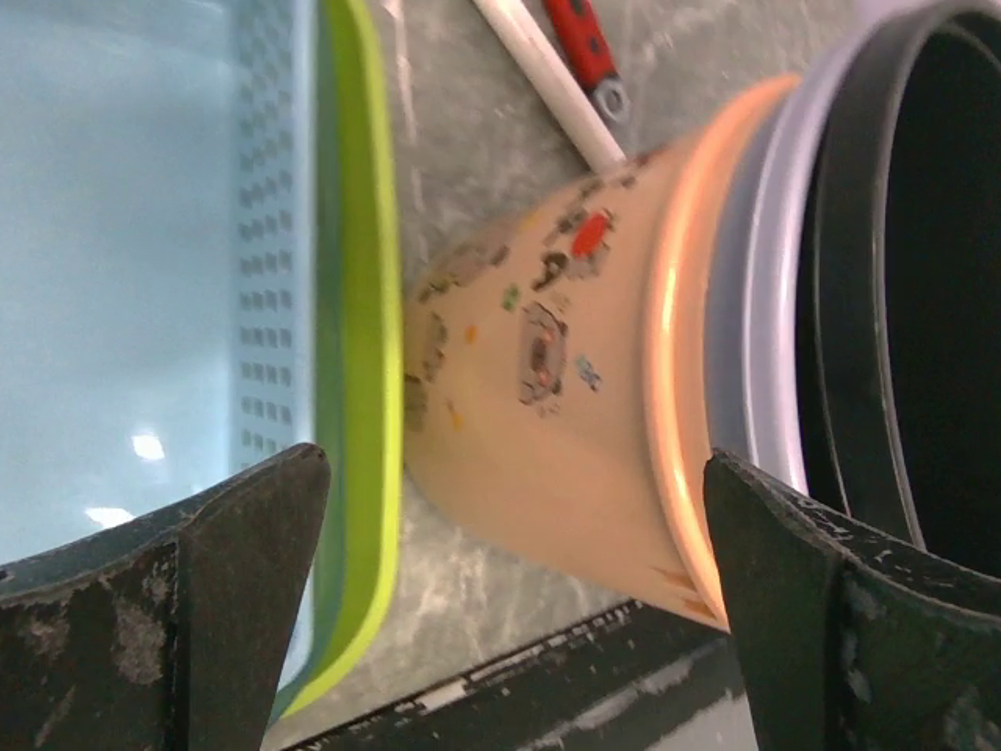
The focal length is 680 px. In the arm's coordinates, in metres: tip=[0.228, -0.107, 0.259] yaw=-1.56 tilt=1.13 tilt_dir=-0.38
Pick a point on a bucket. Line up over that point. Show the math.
Bucket: pixel (631, 332)
Going straight down, the gripper lands at: (225, 449)
Error right in the image ≈ 0.066 m
Error up in the image ≈ 0.039 m
Image right, in the arm's axes = (cos(yaw), sin(yaw)) = (cos(-1.56), sin(-1.56)) = (0.011, -1.000)
Image up, in the arm's axes = (-sin(yaw), cos(yaw)) = (1.000, 0.011)
Move = error right × image right + error up × image up = 0.066 × (0.011, -1.000) + 0.039 × (1.000, 0.011) = (0.040, -0.066) m
Goal = tip + move = (0.228, -0.107) + (0.040, -0.066) = (0.268, -0.173) m
Distance to move = √(0.040² + (-0.066)²) = 0.077 m
Lined up already (within 0.02 m)? 0.077 ≥ 0.02, so no
